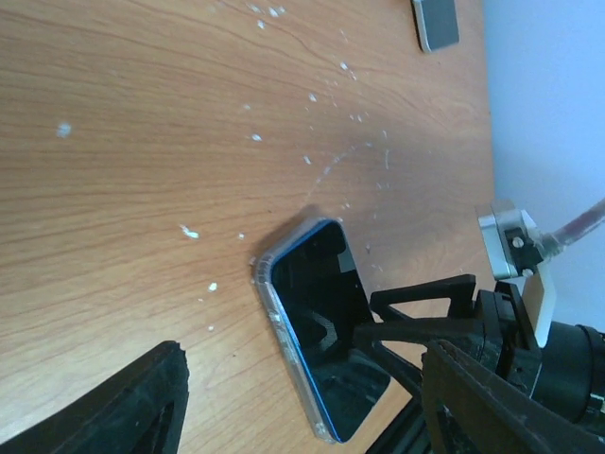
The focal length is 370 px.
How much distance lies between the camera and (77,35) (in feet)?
0.479

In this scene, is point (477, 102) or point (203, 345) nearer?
point (203, 345)

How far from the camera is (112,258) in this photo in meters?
0.155

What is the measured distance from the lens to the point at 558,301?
66.8 cm

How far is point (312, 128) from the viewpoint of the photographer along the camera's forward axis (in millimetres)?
263

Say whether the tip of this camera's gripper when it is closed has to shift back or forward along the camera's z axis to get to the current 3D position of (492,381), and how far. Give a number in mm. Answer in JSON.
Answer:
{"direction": "back", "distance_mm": 27}

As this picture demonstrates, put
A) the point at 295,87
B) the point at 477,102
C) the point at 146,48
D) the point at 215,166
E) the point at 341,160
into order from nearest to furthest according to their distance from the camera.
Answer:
the point at 146,48 → the point at 215,166 → the point at 295,87 → the point at 341,160 → the point at 477,102

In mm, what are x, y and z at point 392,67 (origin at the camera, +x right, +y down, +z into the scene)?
(93, -160, 366)

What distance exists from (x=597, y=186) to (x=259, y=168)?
2.138 feet

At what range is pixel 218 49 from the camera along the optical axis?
20.1cm

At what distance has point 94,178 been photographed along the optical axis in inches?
5.90

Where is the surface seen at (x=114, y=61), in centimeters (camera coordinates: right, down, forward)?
(-7.9, -7.2, 15.7)

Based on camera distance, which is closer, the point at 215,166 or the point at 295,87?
the point at 215,166

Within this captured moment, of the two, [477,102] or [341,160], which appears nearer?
[341,160]

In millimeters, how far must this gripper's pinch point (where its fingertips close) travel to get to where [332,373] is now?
171

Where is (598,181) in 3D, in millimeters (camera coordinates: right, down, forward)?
(498, -78, 609)

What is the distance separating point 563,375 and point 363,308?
0.130 metres

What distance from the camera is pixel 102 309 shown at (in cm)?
15.1

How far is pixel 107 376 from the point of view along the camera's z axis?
15.2 cm

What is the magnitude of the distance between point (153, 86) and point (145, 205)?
56 mm

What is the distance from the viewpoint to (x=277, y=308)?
0.706 feet

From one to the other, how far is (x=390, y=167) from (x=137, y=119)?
9.83 inches

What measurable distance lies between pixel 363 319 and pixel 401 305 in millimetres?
95

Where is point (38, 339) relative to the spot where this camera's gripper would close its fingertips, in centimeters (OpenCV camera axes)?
(-9.7, 0.6, 3.9)

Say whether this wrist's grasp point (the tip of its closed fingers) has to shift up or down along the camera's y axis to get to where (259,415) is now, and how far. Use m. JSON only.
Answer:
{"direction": "down", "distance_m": 0.076}

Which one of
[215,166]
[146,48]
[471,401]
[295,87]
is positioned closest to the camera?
[471,401]

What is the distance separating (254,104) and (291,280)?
10.7 centimetres
